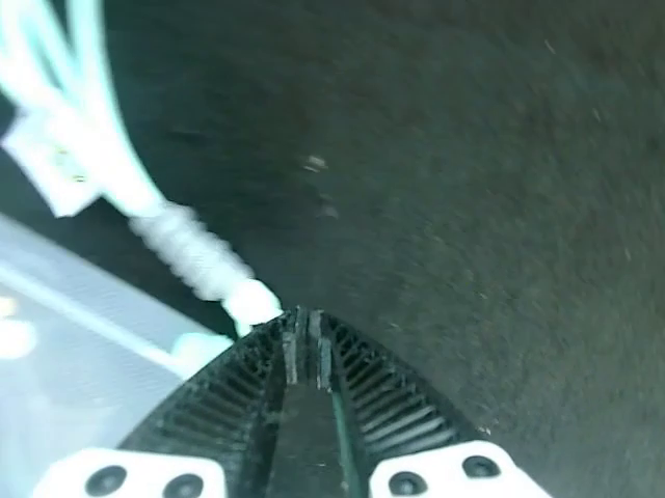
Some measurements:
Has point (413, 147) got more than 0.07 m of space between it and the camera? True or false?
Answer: true
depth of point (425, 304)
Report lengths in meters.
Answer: 0.163 m
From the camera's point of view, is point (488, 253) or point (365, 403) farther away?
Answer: point (488, 253)
